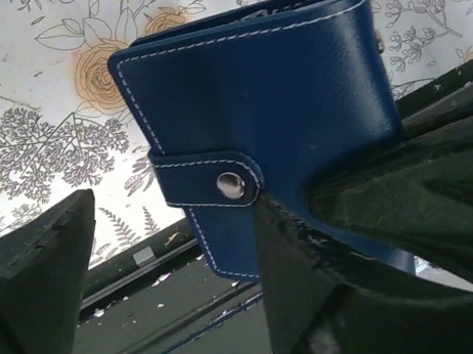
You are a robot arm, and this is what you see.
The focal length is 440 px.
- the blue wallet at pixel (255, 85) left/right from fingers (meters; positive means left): -0.023
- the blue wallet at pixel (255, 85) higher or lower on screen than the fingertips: higher
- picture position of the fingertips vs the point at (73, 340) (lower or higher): higher
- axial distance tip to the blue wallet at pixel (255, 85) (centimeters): 0.5
